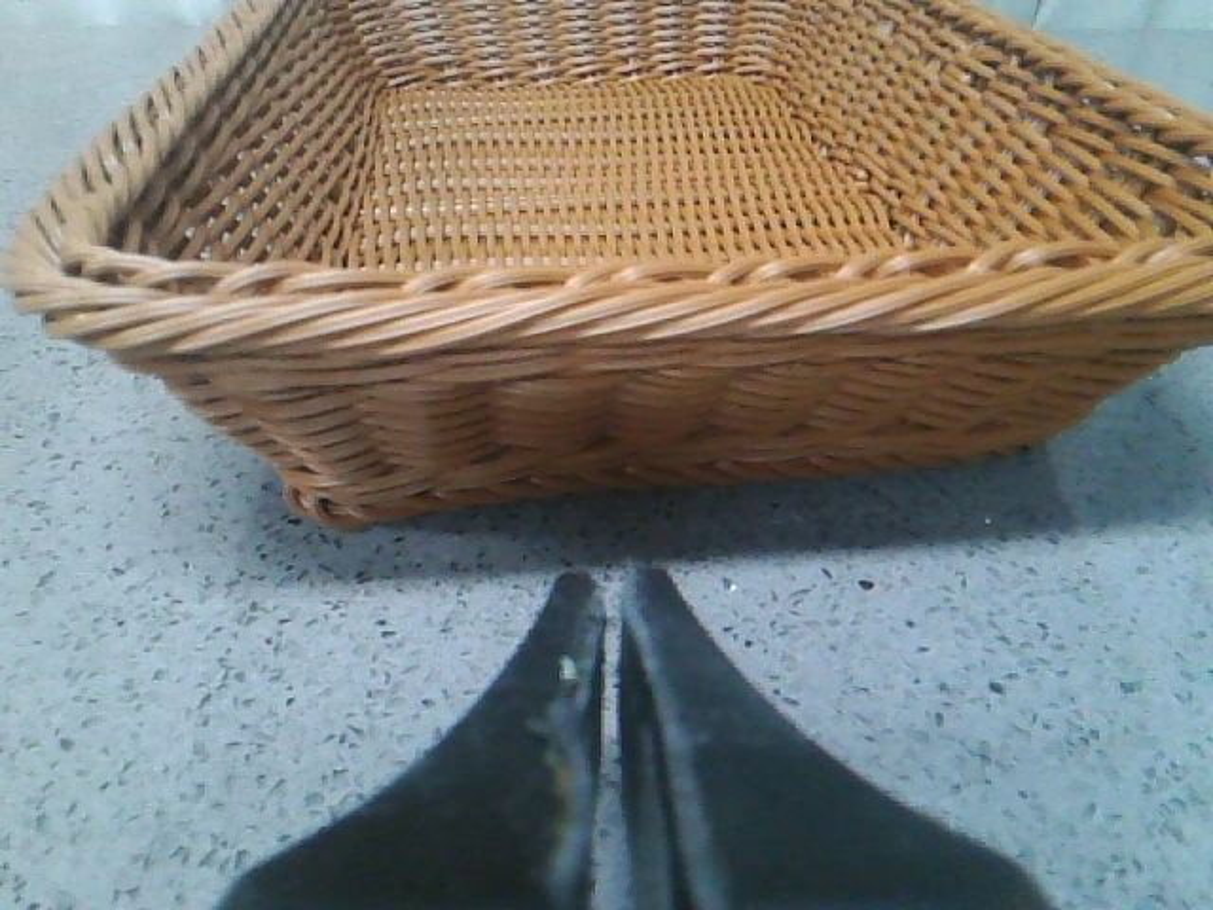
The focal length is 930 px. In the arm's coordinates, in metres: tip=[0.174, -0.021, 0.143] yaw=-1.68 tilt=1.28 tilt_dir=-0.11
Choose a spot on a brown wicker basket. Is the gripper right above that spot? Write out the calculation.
Brown wicker basket: pixel (457, 251)
Spot straight below the gripper: (590, 857)
Offset right in the image ≈ -0.043 m
Offset up in the image ≈ 0.180 m
Image right, in the arm's axes = (cos(yaw), sin(yaw)) = (cos(-1.68), sin(-1.68)) = (-0.109, -0.994)
Image up, in the arm's axes = (-sin(yaw), cos(yaw)) = (0.994, -0.109)
Move = offset right × image right + offset up × image up = -0.043 × (-0.109, -0.994) + 0.180 × (0.994, -0.109) = (0.184, 0.023) m
Target = tip + move = (0.174, -0.021) + (0.184, 0.023) = (0.358, 0.002) m
Distance to move = √(0.184² + 0.023²) = 0.185 m
Lined up (within 0.02 m)? 0.185 ≥ 0.02, so no
